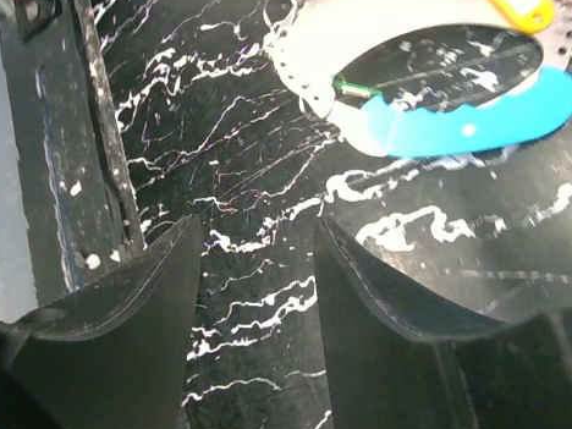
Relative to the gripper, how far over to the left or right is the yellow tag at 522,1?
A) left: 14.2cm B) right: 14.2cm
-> B
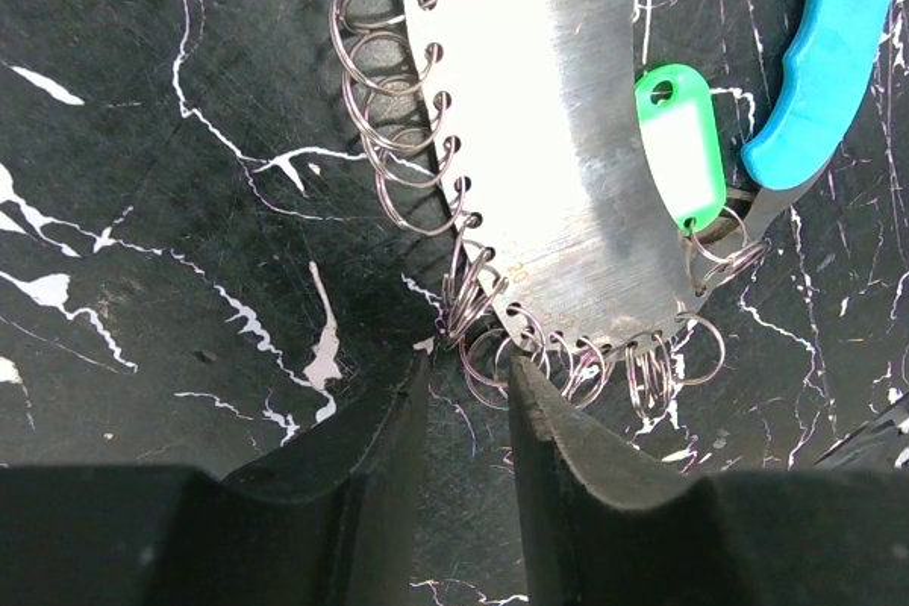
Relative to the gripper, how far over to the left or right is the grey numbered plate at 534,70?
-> Right: 1.5cm
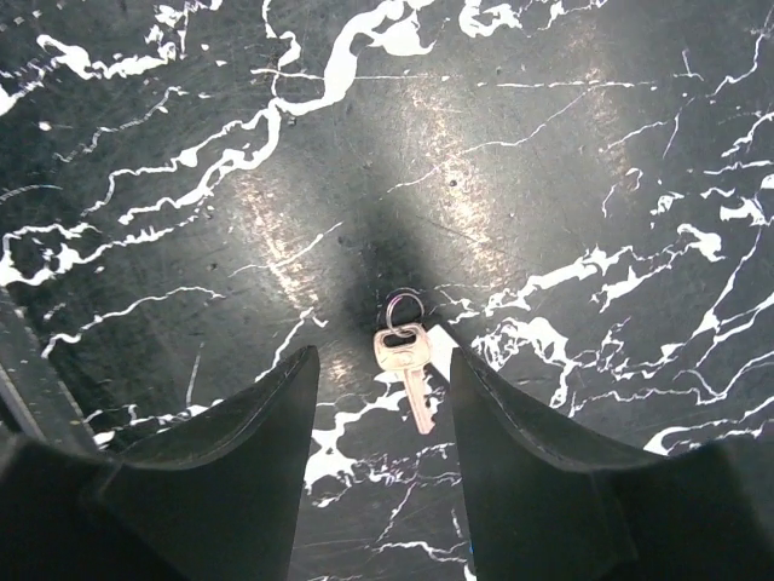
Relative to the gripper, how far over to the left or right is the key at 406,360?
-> Right: 1.0cm
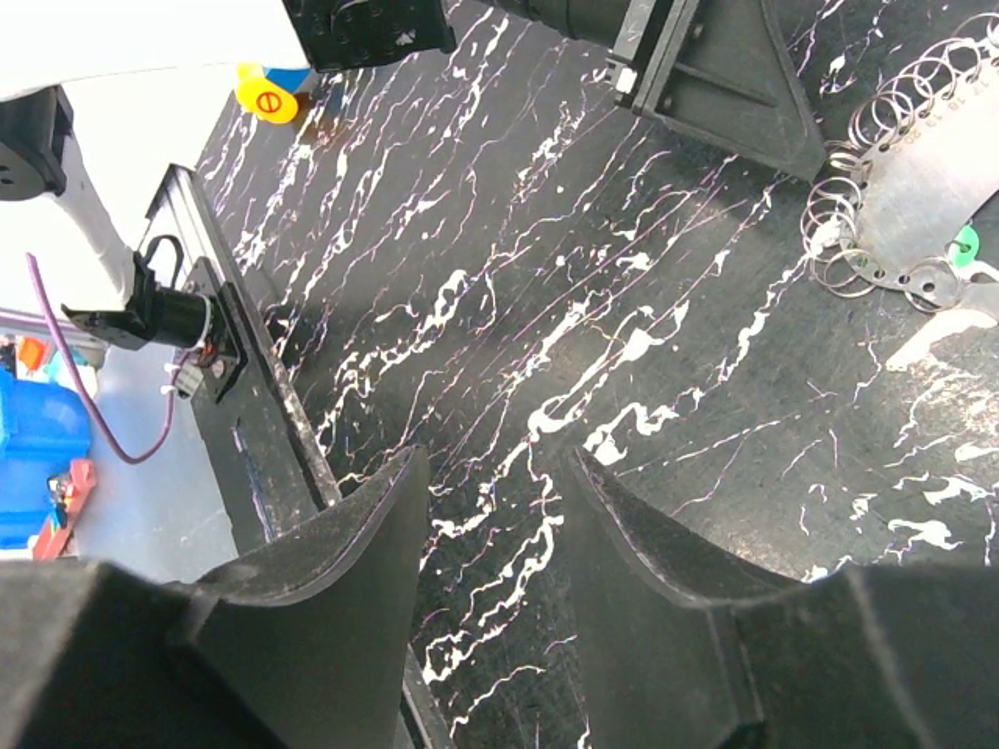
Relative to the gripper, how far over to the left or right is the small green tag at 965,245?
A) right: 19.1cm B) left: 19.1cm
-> A
